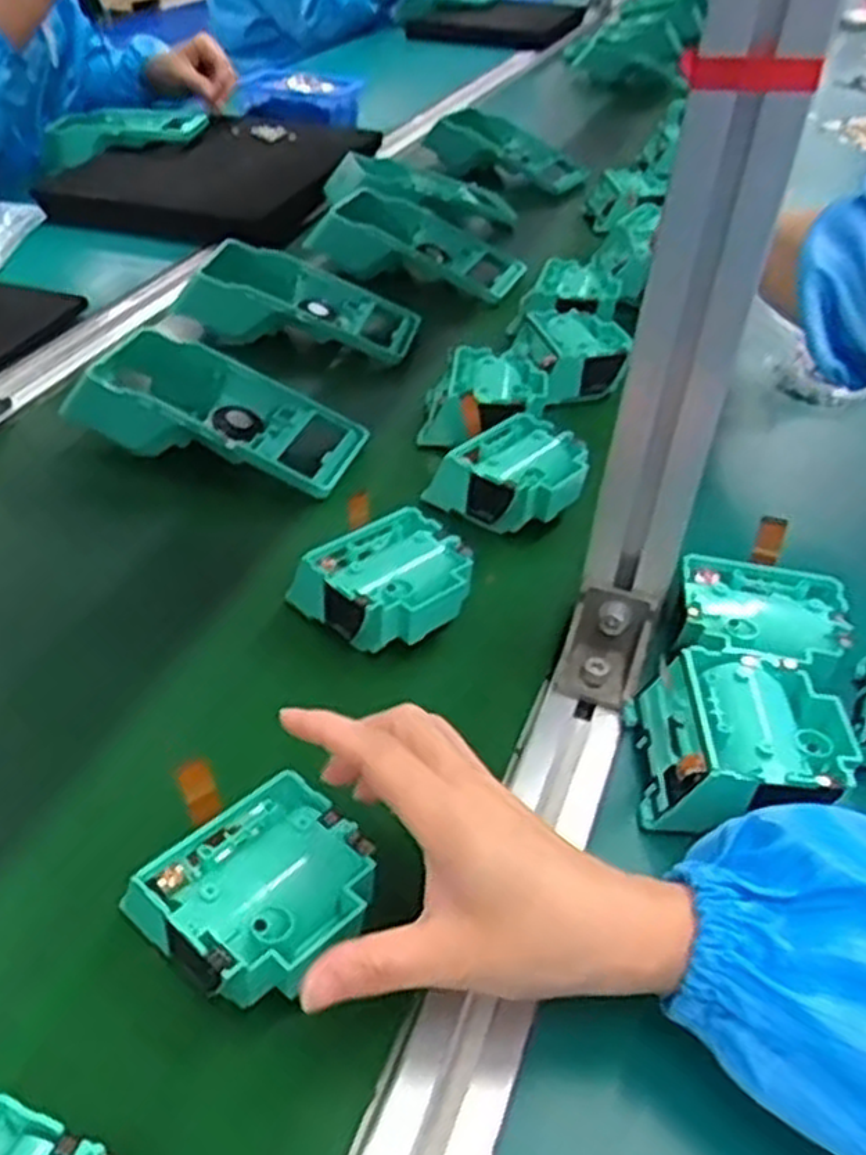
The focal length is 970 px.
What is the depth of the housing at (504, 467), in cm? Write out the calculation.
Endpoints: (432, 477), (587, 476)
Physical span ~ 9.2 cm
Span in pixels = sqrt((587 - 432)**2 + (477 - 476)**2) = 155 px
Depth = focal length * physical span / span in pixels = 970 * 9.2 / 155 = 57.6 cm
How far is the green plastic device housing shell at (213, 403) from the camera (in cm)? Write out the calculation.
Endpoints: (95, 364), (339, 484)
Physical span ~ 17.6 cm
Span in pixels = sqrt((339 - 95)**2 + (484 - 364)**2) = 272 px
Depth = focal length * physical span / span in pixels = 970 * 17.6 / 272 = 62.8 cm
